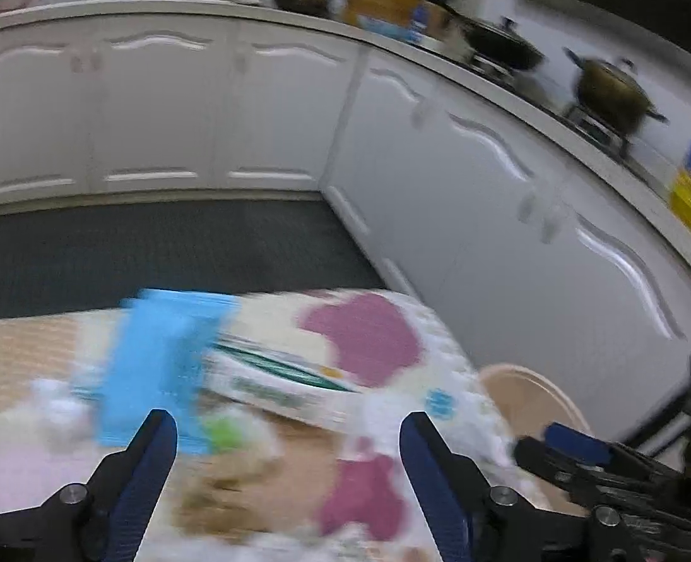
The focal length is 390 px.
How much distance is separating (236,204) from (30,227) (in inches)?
31.30

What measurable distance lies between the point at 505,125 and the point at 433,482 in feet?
2.940

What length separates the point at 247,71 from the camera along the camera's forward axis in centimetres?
114.4

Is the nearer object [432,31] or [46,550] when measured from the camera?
[46,550]

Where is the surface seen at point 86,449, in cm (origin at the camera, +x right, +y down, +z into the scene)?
(-18.3, 11.8, 21.3)

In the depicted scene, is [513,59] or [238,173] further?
[238,173]

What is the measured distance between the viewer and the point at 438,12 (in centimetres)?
130.8

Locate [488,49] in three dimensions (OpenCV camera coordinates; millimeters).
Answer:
(485, -750, 1037)

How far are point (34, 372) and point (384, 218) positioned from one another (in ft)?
3.690

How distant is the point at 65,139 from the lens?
39.11 inches

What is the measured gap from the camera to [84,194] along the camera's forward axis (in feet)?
3.810

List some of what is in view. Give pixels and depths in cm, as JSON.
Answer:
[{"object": "dark ribbed floor mat", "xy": [154, 252], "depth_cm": 111.9}, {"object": "blue packet", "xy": [161, 366], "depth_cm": 21.7}, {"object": "patterned cloth", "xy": [356, 328], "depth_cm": 39.7}, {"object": "brownish scrap", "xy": [224, 499], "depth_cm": 22.6}, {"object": "beige bin", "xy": [533, 404], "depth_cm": 55.4}]

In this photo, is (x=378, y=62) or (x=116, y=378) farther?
(x=378, y=62)

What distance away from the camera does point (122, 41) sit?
882mm

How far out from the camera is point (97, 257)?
102.2 cm

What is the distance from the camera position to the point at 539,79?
4.009ft

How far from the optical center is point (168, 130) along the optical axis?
1167 mm

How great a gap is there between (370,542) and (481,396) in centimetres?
20.0
